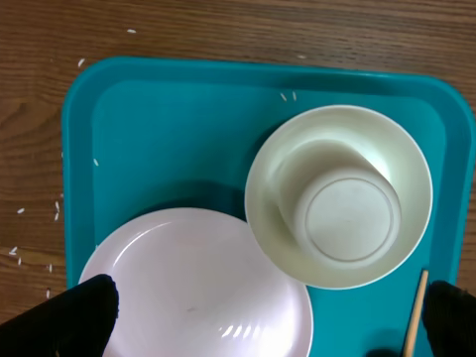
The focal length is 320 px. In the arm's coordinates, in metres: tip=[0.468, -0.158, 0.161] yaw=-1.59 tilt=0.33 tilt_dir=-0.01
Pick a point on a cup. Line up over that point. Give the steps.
Cup: at (335, 196)
Spot straight below the gripper: (270, 210)
Error right in the image ≈ 0.033 m
Error up in the image ≈ 0.018 m
Image right, in the arm's axes = (cos(yaw), sin(yaw)) = (cos(-1.59), sin(-1.59)) = (-0.019, -1.000)
Image up, in the arm's axes = (-sin(yaw), cos(yaw)) = (1.000, -0.019)
Move = error right · image right + error up · image up = 0.033 · (-0.019, -1.000) + 0.018 · (1.000, -0.019) = (0.017, -0.033) m
Goal = tip + move = (0.468, -0.158) + (0.017, -0.033) = (0.485, -0.191) m
Distance to move = √(0.017² + (-0.033)²) = 0.037 m
Lined up already (within 0.02 m)? 0.037 ≥ 0.02, so no
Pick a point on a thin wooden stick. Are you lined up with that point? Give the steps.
Thin wooden stick: at (413, 328)
Spot straight below the gripper: (270, 210)
Error right in the image ≈ 0.120 m
Error up in the image ≈ -0.110 m
Image right, in the arm's axes = (cos(yaw), sin(yaw)) = (cos(-1.59), sin(-1.59)) = (-0.019, -1.000)
Image up, in the arm's axes = (-sin(yaw), cos(yaw)) = (1.000, -0.019)
Move = error right · image right + error up · image up = 0.120 · (-0.019, -1.000) + (-0.110) · (1.000, -0.019) = (-0.112, -0.118) m
Goal = tip + move = (0.468, -0.158) + (-0.112, -0.118) = (0.356, -0.276) m
Distance to move = √((-0.112)² + (-0.118)²) = 0.163 m
Lined up (within 0.02 m)? 0.163 ≥ 0.02, so no
